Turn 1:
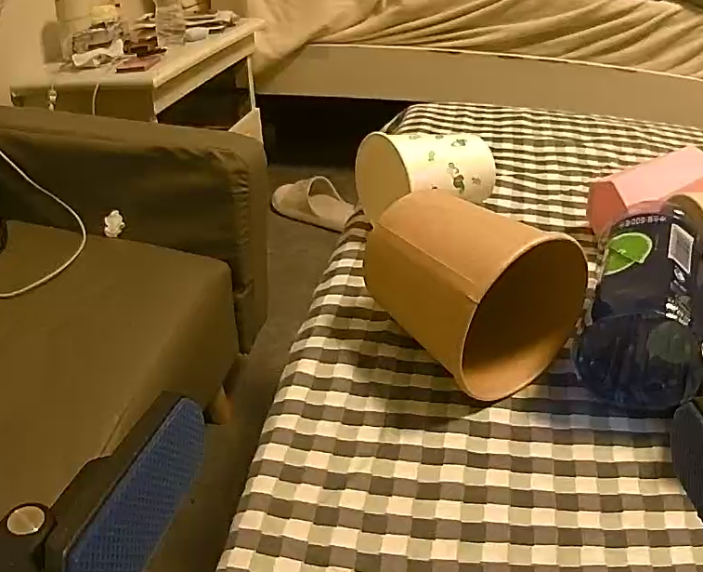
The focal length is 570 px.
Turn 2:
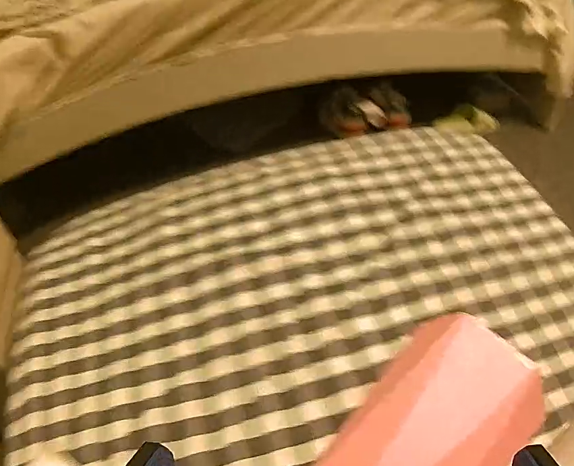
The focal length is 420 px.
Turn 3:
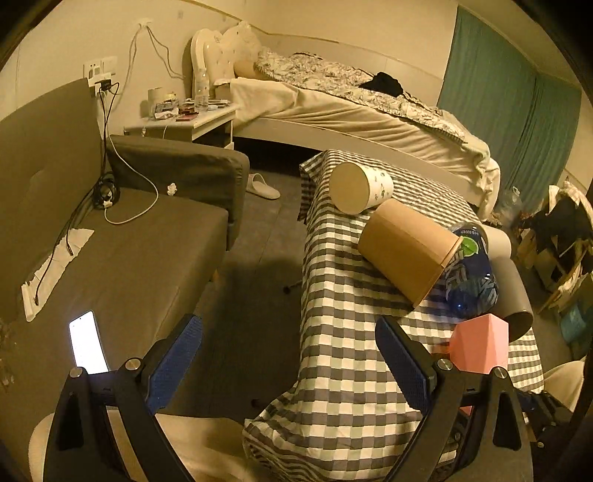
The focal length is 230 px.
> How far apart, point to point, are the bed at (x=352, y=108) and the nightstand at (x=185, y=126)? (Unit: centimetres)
About 85 cm.
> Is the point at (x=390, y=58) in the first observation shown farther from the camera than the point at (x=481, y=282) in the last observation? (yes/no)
Yes.
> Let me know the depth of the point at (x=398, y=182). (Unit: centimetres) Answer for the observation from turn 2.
About 29 cm.
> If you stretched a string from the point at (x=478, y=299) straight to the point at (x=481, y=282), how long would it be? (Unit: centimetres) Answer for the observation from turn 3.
About 2 cm.
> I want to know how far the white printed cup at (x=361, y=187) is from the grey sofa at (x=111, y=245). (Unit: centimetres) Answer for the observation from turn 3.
About 57 cm.
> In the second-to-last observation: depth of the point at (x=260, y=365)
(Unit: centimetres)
About 20 cm.
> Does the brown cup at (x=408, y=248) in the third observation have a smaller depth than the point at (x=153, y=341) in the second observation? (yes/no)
Yes.
